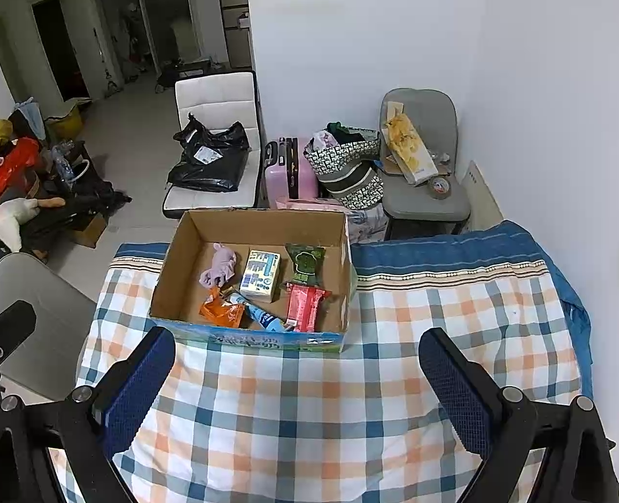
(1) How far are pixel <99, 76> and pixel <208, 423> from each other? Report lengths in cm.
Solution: Close to 475.8 centimeters.
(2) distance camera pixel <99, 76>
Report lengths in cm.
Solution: Approximately 298.9 centimeters.
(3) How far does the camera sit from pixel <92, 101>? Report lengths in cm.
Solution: About 315.8 centimeters.
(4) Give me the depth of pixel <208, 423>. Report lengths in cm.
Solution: Somewhere near 42.5 centimeters.
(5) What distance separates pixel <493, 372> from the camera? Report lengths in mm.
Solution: Looks like 471 millimeters.
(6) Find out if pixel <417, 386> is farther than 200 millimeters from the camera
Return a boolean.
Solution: True
